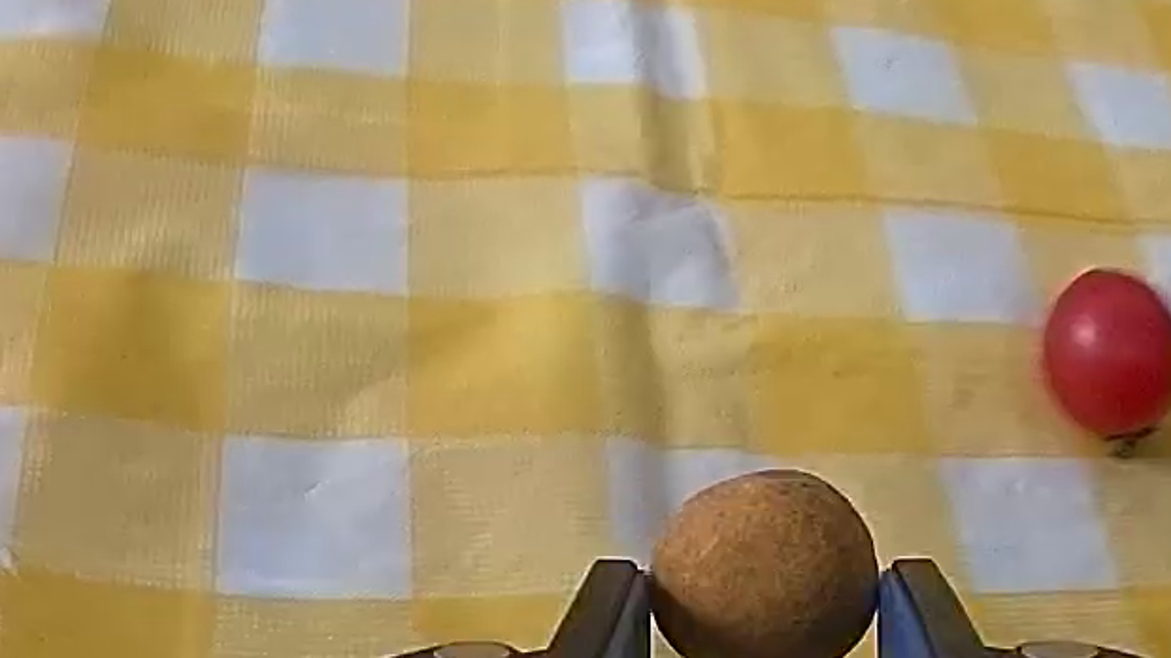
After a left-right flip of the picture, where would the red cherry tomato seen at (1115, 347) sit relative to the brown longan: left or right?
left
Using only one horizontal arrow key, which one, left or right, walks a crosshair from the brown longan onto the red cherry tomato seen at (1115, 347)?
right
